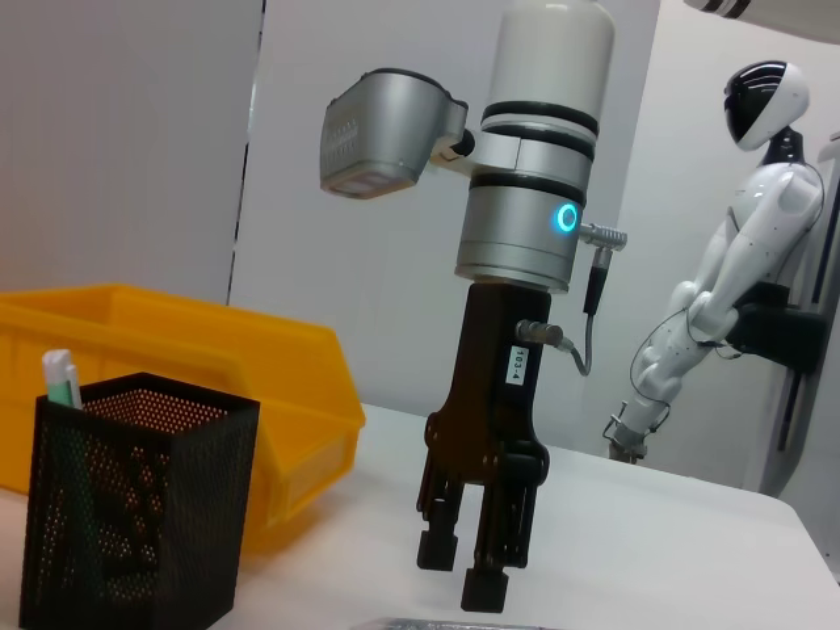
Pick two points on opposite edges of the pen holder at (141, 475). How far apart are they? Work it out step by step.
Actual size ≈ 9.7 cm
Edge pixels: (29, 497), (244, 514)
Apparent size = √((244 − 29)² + (514 − 497)²) = 216 px
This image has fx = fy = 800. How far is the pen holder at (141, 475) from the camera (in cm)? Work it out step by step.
Depth = focal length × actual size / apparent size = 800 × 9.7 / 216 = 35.9 cm
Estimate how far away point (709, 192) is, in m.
2.340
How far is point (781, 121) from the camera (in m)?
1.851
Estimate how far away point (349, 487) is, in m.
0.600
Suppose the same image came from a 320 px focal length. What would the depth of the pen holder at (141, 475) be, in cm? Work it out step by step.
Depth = focal length × actual size / apparent size = 320 × 9.7 / 216 = 14.4 cm
